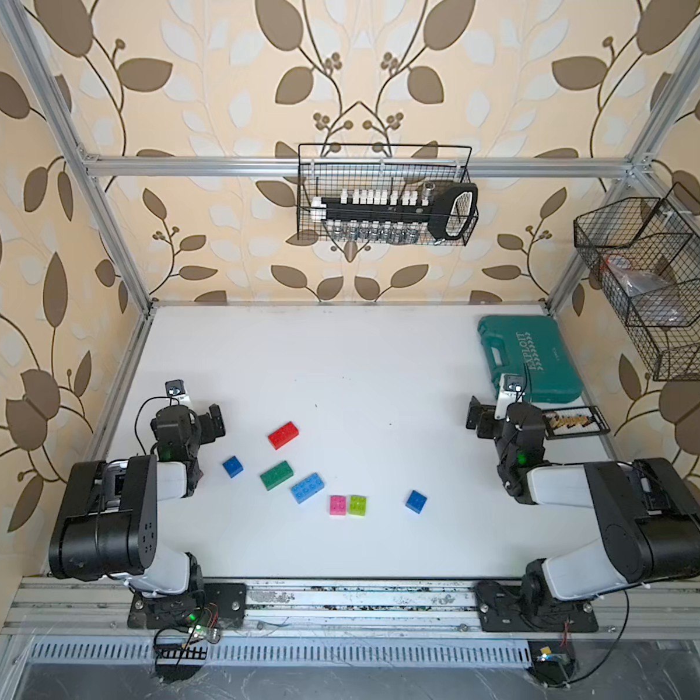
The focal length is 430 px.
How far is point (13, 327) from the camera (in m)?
0.760
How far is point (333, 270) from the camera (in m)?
1.169
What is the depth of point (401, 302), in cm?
125.4
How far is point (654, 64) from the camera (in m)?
0.794
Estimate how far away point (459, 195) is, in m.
0.823
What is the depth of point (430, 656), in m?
0.712
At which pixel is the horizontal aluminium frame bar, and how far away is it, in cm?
(84, 168), 93.4 cm
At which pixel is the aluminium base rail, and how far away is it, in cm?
(283, 611), 76.2 cm
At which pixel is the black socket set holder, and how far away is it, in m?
(444, 210), 0.849 m
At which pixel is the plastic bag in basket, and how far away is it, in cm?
(654, 299), 71.3 cm
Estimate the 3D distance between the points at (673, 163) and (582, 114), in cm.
20.7
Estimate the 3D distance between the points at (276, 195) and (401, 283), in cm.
42.6
